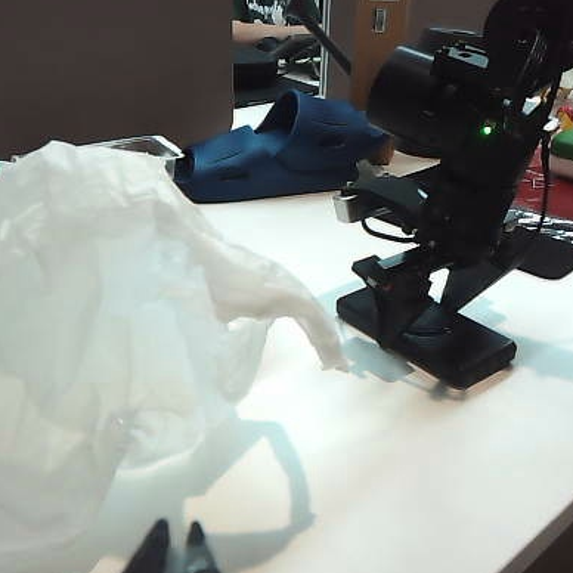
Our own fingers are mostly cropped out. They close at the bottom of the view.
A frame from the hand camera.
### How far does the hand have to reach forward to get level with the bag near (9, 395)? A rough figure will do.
18 centimetres

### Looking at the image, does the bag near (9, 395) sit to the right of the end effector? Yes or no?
no

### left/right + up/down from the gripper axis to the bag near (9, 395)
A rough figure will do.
left by 10 centimetres, then down by 12 centimetres

